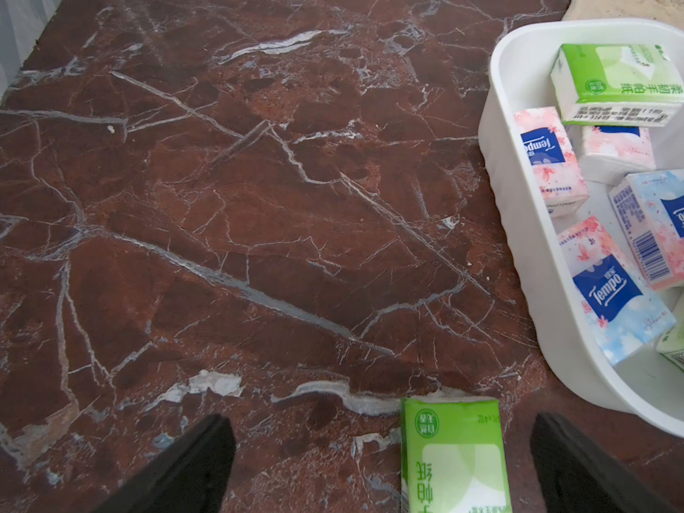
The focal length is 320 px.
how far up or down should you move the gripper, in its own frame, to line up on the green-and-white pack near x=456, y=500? Down: 77 millimetres.
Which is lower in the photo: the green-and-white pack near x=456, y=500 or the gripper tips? The green-and-white pack near x=456, y=500.
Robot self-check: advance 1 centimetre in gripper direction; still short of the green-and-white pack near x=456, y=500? Yes.
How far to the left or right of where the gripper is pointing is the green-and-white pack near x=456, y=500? Right: 35 millimetres.
